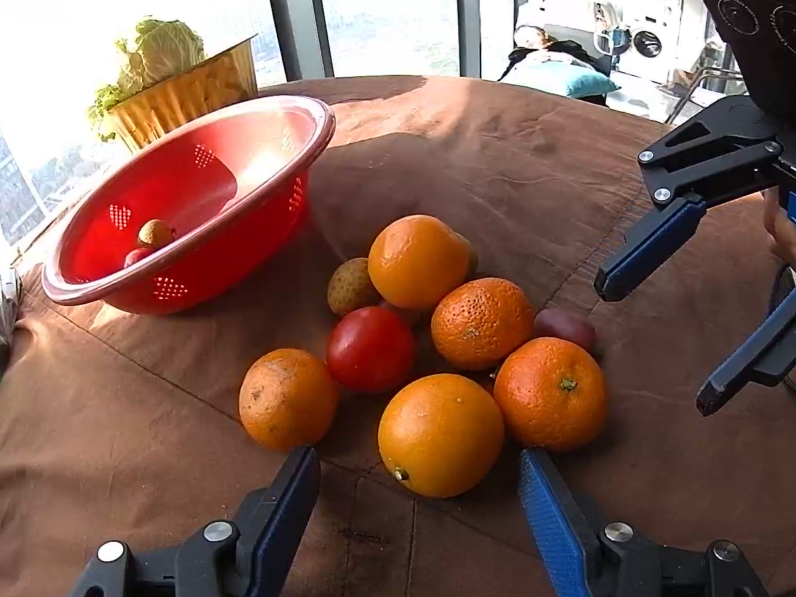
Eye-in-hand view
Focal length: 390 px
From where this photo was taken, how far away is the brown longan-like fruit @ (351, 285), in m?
About 0.16 metres.
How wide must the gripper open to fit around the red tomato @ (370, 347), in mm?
About 32 millimetres.
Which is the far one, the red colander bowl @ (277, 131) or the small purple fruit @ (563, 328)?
The red colander bowl.
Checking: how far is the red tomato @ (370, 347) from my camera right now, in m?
About 0.13 metres.
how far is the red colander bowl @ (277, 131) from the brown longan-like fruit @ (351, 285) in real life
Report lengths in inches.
About 6 inches.
